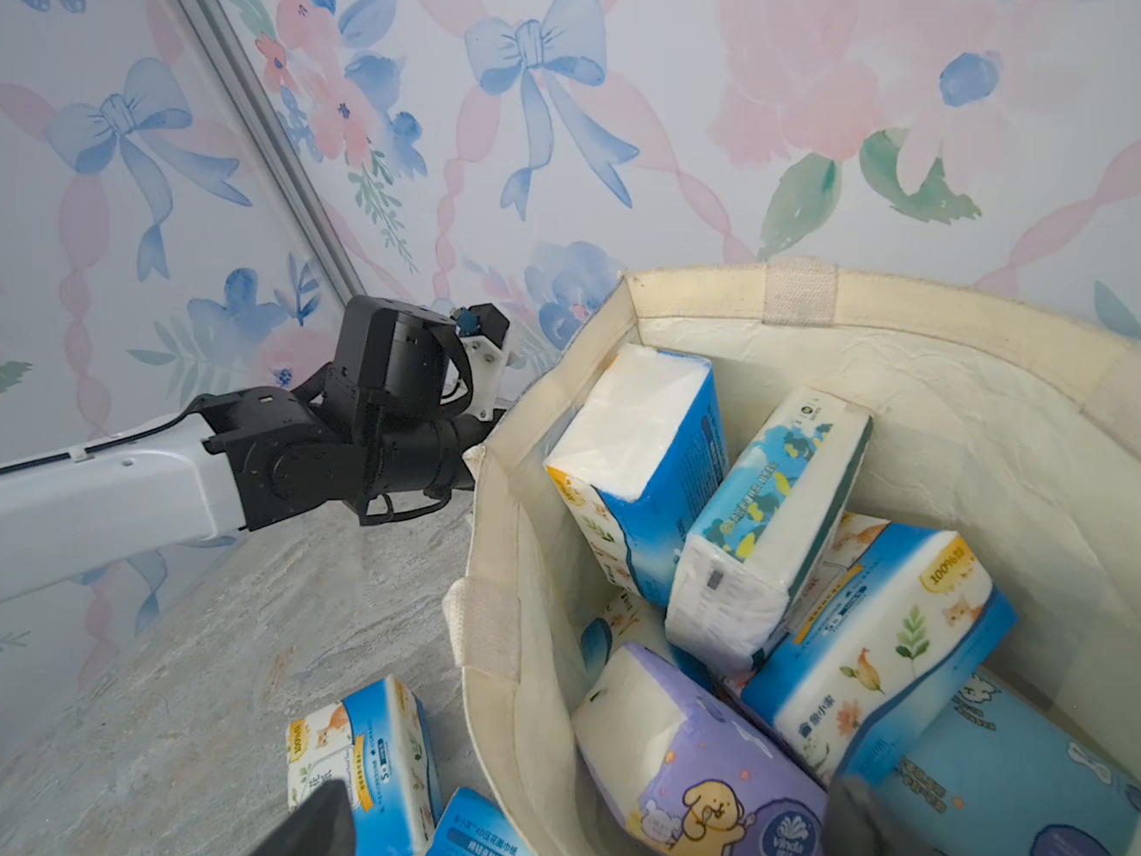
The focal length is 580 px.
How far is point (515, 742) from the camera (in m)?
0.237
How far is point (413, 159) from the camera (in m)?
0.632
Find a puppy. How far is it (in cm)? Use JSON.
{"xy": [709, 828], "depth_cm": 22.9}
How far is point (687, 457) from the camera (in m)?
0.311
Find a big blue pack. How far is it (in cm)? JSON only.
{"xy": [1008, 797], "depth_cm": 29.4}
